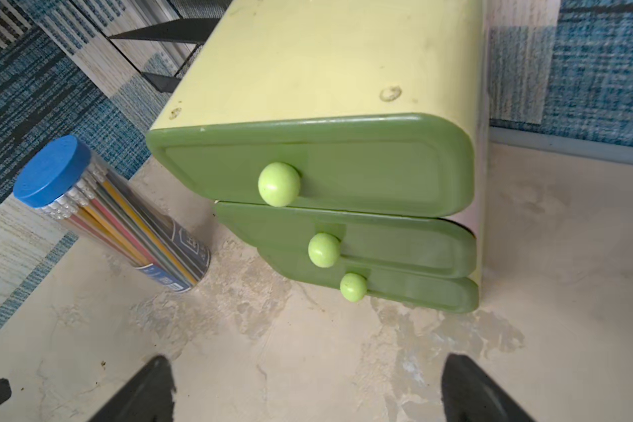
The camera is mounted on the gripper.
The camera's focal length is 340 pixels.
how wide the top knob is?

Close to 0.023 metres.

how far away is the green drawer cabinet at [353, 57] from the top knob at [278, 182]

Somewhere around 0.072 metres.

